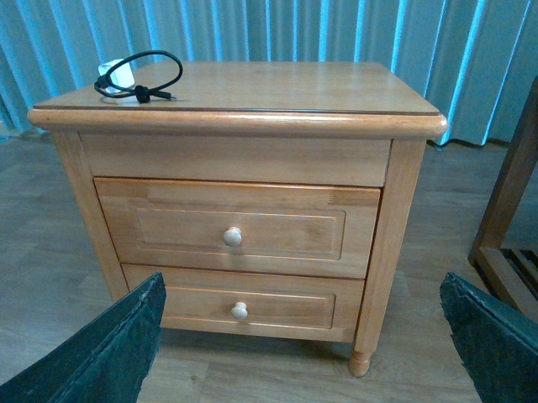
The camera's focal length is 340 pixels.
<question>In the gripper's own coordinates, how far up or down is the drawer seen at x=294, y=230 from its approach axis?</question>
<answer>down: 180 millimetres</answer>
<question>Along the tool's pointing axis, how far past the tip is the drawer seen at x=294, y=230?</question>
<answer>291 millimetres</answer>
